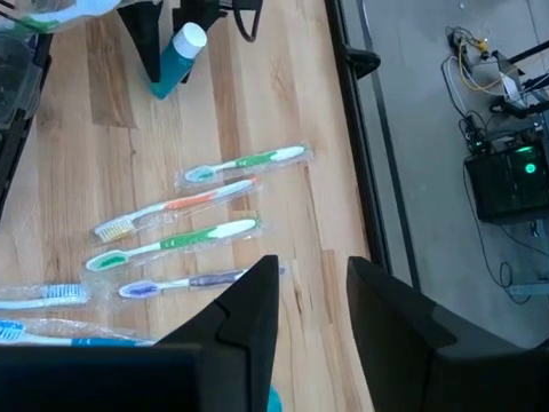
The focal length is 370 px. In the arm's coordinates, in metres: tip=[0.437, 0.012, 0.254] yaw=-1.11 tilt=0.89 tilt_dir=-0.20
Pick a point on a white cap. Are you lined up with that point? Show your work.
White cap: at (190, 39)
Spot straight below the gripper: (101, 304)
Error right in the image ≈ 0.032 m
Error up in the image ≈ 0.241 m
Image right, in the arm's axes = (cos(yaw), sin(yaw)) = (cos(-1.11), sin(-1.11)) = (0.445, -0.896)
Image up, in the arm's axes = (-sin(yaw), cos(yaw)) = (0.896, 0.445)
Move = error right × image right + error up × image up = 0.032 × (0.445, -0.896) + 0.241 × (0.896, 0.445) = (0.230, 0.079) m
New position = tip + move = (0.437, 0.012) + (0.230, 0.079) = (0.667, 0.091) m
Length of the move = √(0.230² + 0.079²) = 0.243 m
Lined up (within 0.02 m)? 0.243 ≥ 0.02, so no
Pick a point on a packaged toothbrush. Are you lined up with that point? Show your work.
Packaged toothbrush: at (256, 164)
Spot straight below the gripper: (101, 304)
Error right in the image ≈ 0.148 m
Error up in the image ≈ 0.164 m
Image right, in the arm's axes = (cos(yaw), sin(yaw)) = (cos(-1.11), sin(-1.11)) = (0.445, -0.896)
Image up, in the arm's axes = (-sin(yaw), cos(yaw)) = (0.896, 0.445)
Move = error right × image right + error up × image up = 0.148 × (0.445, -0.896) + 0.164 × (0.896, 0.445) = (0.213, -0.060) m
New position = tip + move = (0.437, 0.012) + (0.213, -0.060) = (0.650, -0.048) m
Length of the move = √(0.213² + (-0.060)²) = 0.221 m
Lined up (within 0.02 m)? 0.221 ≥ 0.02, so no
